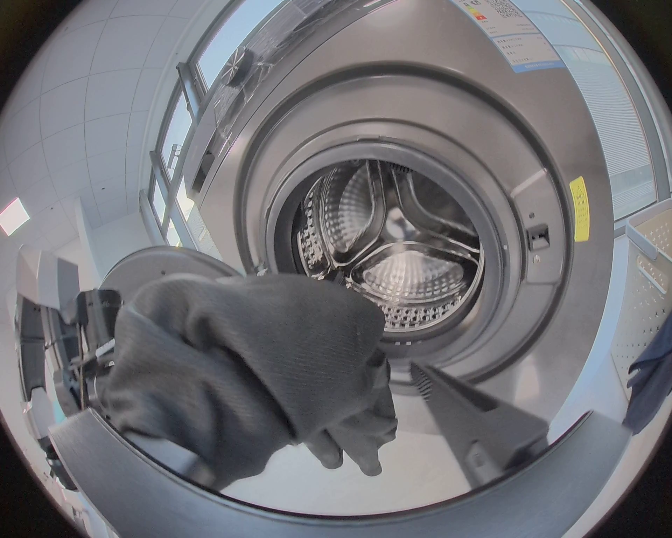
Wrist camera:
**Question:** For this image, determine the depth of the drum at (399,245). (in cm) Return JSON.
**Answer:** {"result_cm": 47.4}

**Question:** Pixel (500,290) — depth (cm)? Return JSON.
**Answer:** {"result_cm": 14.4}

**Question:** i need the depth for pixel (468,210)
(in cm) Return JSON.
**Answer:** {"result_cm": 13.3}

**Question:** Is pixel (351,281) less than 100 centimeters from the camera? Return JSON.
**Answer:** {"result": true}

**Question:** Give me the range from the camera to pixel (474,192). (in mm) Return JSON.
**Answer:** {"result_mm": 125}

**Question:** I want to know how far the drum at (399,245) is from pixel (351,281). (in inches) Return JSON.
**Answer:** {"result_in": 8.5}

